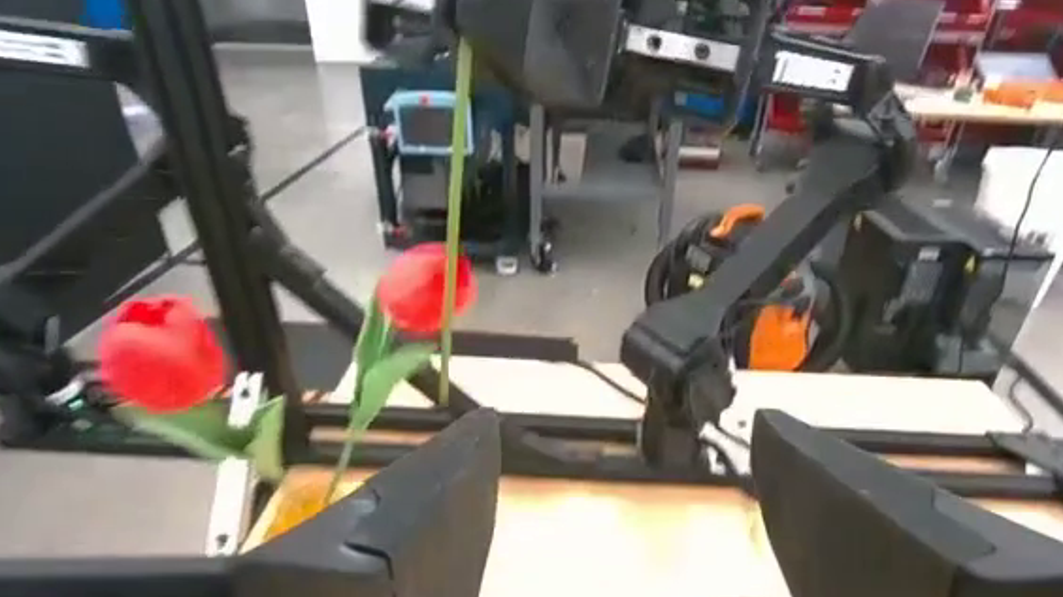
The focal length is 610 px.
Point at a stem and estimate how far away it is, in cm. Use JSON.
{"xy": [445, 383], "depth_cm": 51.8}
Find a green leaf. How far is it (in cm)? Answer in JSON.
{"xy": [195, 428], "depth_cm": 26.0}
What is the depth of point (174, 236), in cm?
302.1
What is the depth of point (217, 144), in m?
0.42
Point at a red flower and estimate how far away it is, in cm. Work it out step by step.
Position in the image: (161, 351)
Edge pixels: (153, 297), (167, 411)
Apparent size = √((167 - 153)² + (411 - 297)²) = 115 px
Physical size ≈ 4.2 cm
Distance = focal length × physical size / apparent size = 610 × 4.2 / 115 = 22.3 cm
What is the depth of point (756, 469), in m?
0.10
